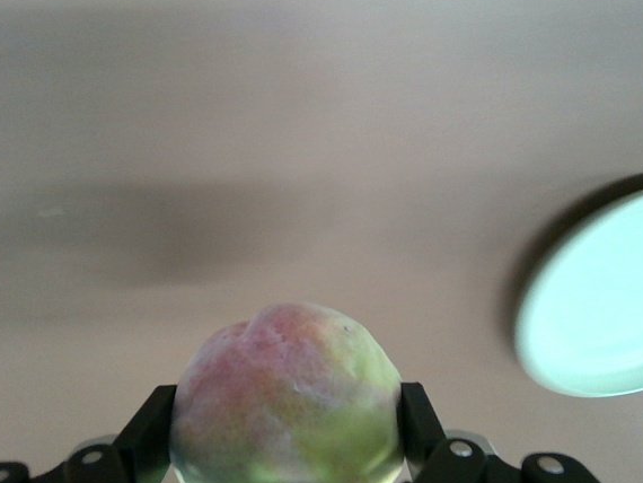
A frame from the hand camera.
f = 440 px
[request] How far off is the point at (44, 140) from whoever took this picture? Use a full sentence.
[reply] The point at (44, 140) has a depth from the camera of 274 mm.
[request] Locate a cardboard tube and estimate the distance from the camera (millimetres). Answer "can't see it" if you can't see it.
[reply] can't see it
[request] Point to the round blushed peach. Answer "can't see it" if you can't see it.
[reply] (289, 400)
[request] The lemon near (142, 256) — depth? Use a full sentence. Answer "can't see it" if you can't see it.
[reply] can't see it
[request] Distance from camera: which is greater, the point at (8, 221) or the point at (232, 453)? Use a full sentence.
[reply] Comparing how far the point at (8, 221) and the point at (232, 453) are from the camera, the farther is the point at (8, 221).
